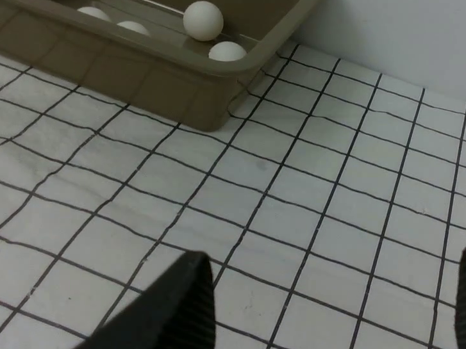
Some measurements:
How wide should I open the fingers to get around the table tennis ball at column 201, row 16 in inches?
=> 1.6
